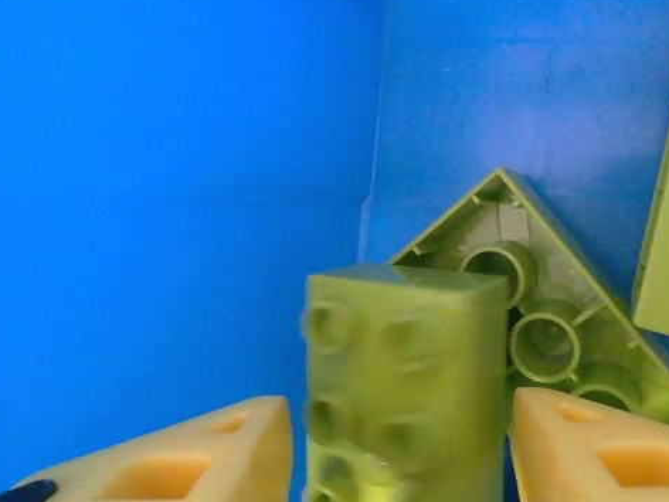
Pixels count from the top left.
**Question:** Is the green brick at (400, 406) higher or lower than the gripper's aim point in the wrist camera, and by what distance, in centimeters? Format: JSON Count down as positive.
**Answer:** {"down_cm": -1.1}

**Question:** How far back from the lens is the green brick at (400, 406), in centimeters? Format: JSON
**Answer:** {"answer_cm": 8.1}

